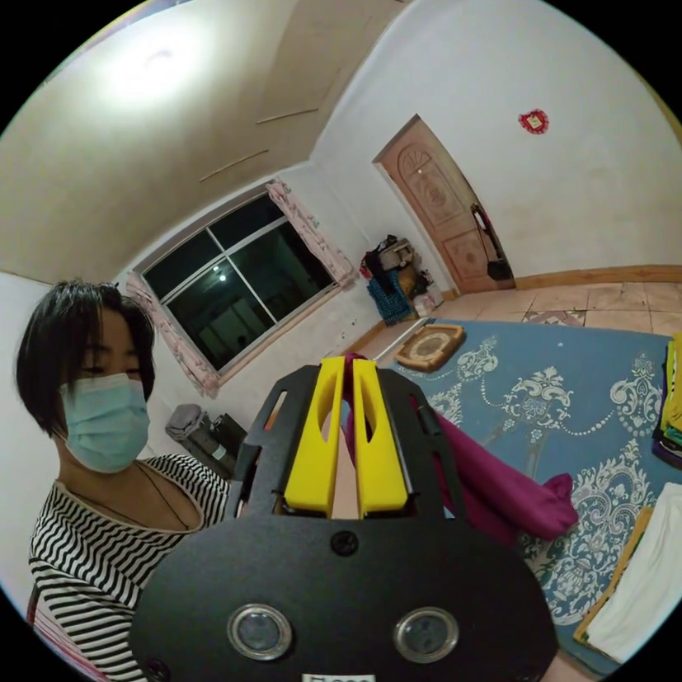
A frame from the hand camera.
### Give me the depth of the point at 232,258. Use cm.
453

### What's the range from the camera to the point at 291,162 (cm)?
437

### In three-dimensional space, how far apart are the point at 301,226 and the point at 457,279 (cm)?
337

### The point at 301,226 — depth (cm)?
466

